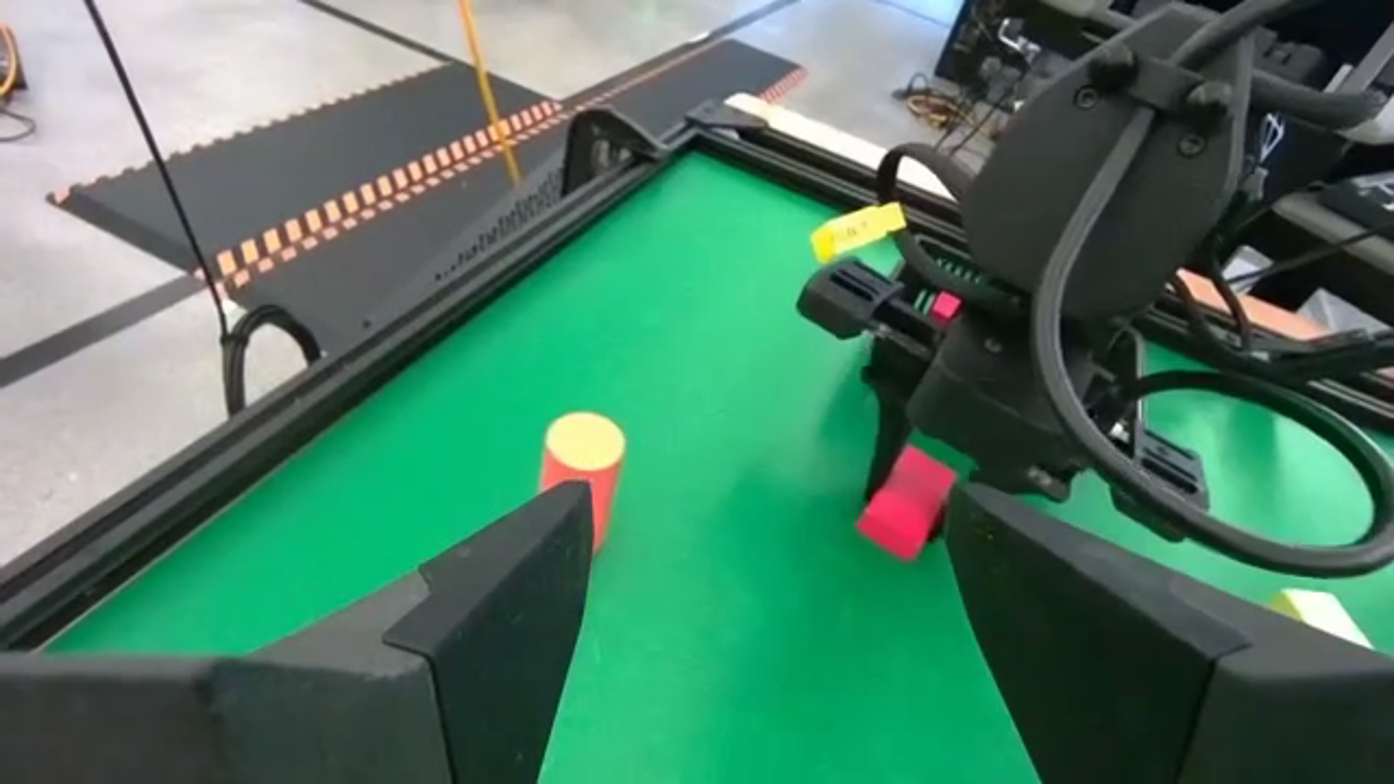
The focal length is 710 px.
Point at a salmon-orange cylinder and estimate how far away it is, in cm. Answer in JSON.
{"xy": [582, 449], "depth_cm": 26.3}
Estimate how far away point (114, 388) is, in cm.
131.4
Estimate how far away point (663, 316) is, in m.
0.43
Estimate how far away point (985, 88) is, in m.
3.45
